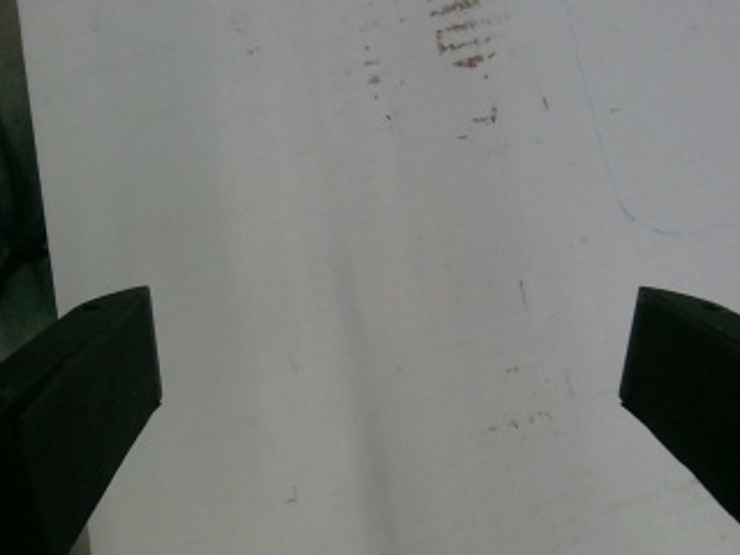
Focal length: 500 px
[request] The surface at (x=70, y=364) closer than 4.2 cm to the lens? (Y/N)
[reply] N
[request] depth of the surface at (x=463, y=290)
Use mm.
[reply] ~266 mm
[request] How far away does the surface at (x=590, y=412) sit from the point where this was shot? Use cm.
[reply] ~26.4 cm
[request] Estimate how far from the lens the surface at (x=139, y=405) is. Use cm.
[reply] ~8.6 cm
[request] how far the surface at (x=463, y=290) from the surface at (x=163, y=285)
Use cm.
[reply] ~15.5 cm
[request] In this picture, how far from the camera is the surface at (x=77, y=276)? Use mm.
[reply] ~248 mm
